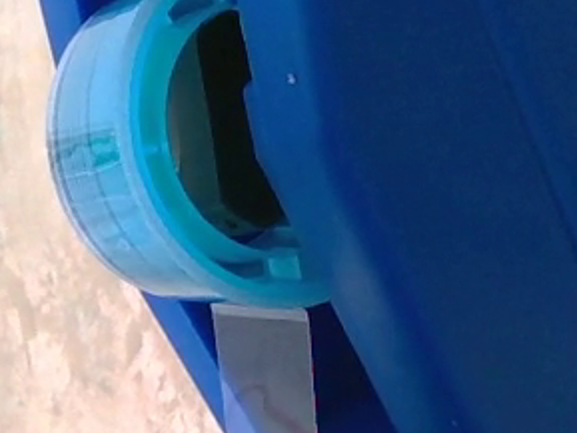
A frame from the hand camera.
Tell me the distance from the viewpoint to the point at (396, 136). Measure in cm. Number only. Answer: 7.4
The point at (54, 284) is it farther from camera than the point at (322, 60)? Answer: yes
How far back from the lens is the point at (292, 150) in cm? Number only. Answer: 7.3
